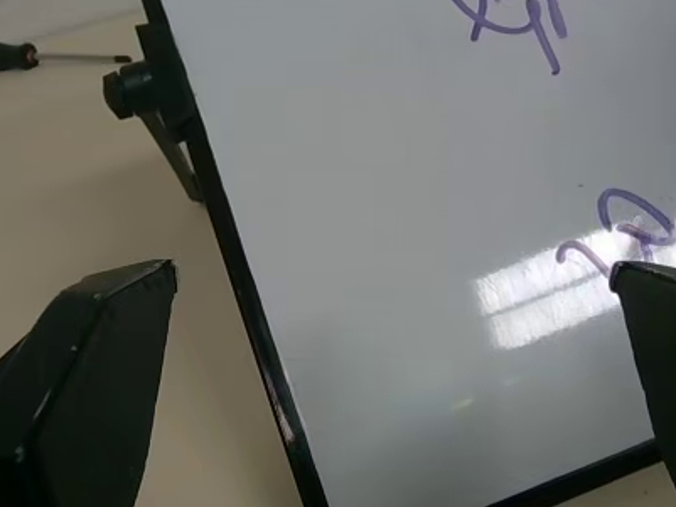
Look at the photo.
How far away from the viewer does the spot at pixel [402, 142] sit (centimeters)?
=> About 18.1 cm.
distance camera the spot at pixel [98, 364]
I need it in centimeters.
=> Maybe 7.3 cm.
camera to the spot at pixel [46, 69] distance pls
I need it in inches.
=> Somewhere near 17.4 in.
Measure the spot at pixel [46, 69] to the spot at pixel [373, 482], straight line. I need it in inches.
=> Best guess: 15.5 in.
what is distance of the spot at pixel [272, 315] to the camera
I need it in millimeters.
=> I'd say 166 mm.
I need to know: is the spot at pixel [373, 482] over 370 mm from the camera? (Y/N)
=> N
